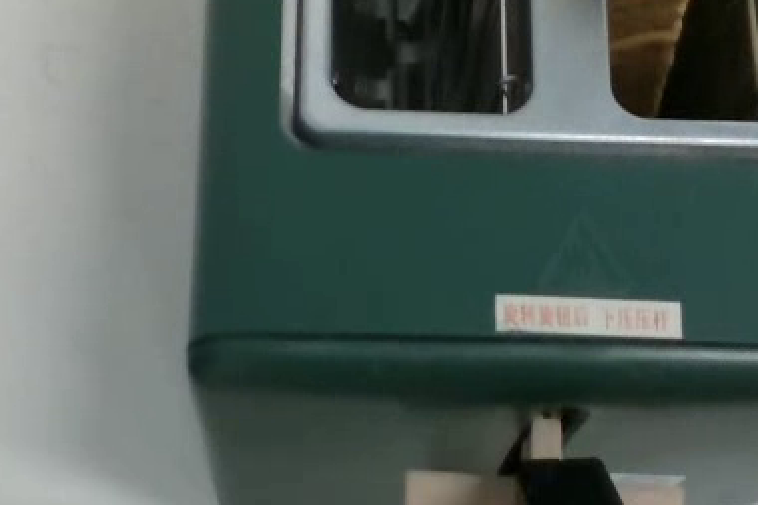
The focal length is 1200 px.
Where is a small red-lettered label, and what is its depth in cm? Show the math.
Pixel: (519, 312)
Opposite edges: (495, 313), (680, 322)
Size in the image = √((680 - 495)² + (322 - 313)²) = 185 px
Physical size ≈ 3.0 cm
Depth = focal length · physical size / size in the image = 1200 · 3.0 / 185 = 19.5 cm
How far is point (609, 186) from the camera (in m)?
0.20
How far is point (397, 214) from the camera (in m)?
0.20
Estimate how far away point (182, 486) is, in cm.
34.2
